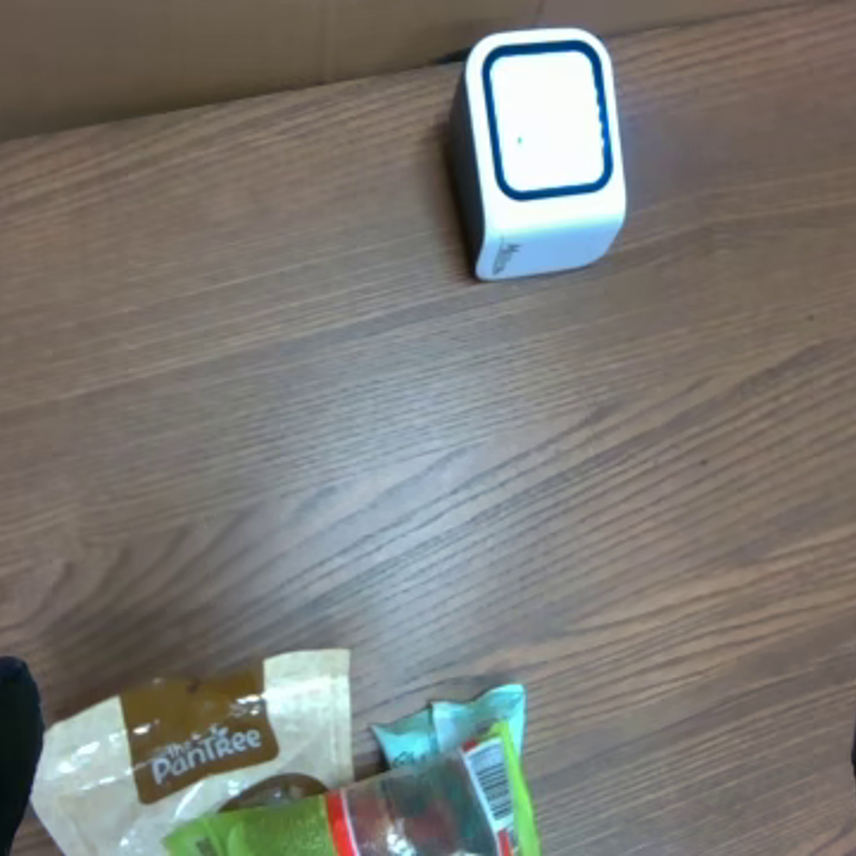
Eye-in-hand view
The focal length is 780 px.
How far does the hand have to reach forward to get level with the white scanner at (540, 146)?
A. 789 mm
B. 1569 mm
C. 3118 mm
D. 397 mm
D
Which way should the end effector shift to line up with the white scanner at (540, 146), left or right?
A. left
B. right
B
